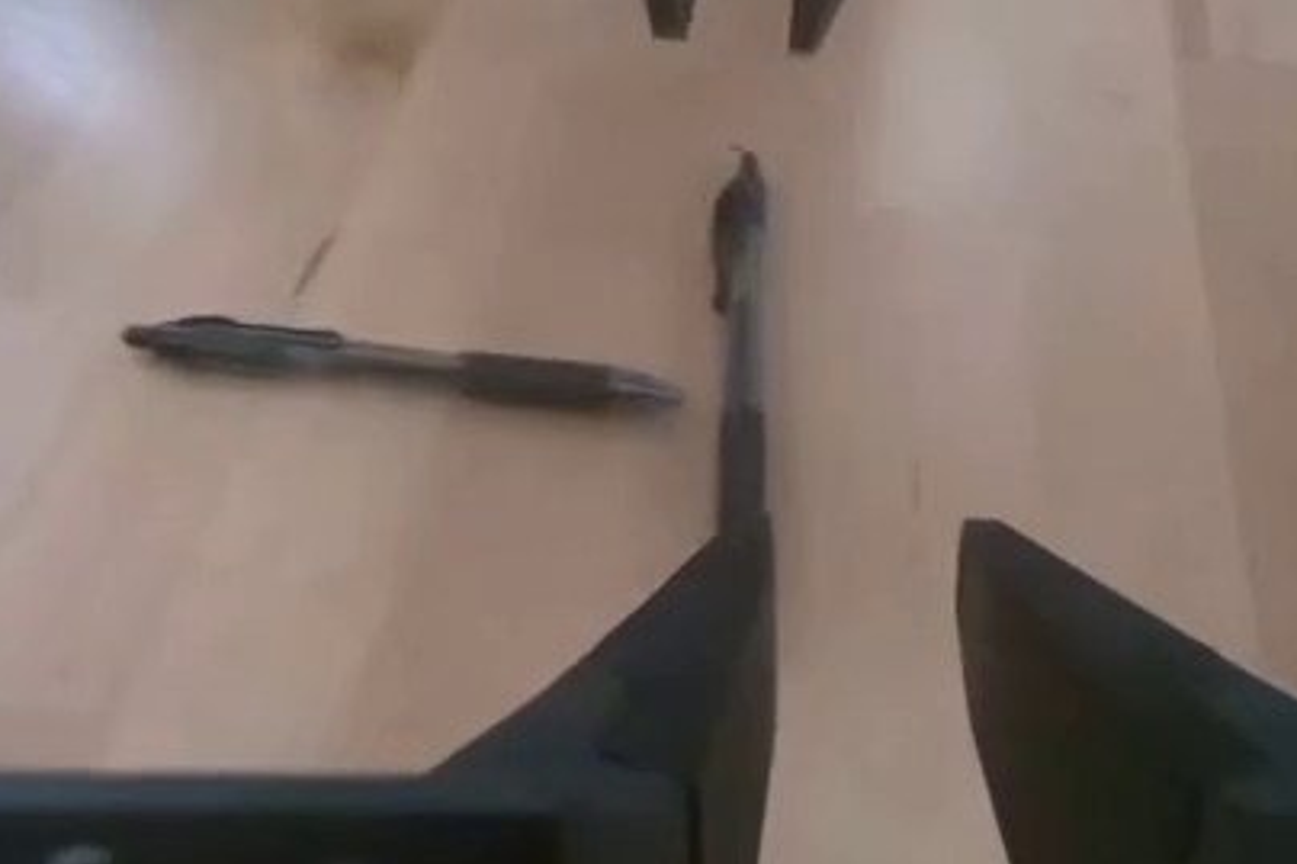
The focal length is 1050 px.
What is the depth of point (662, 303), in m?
0.274
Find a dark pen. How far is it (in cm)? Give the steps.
Pixel: (203, 342)
Opposite edges: (123, 332), (681, 396)
Apparent span = √((681 - 123)² + (396 - 332)²) = 562 px
Real span ≈ 14.2 cm
Distance from the camera = focal length × real span / apparent span = 1050 × 14.2 / 562 = 26.5 cm
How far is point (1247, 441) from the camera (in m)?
0.253
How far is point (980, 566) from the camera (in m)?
0.097
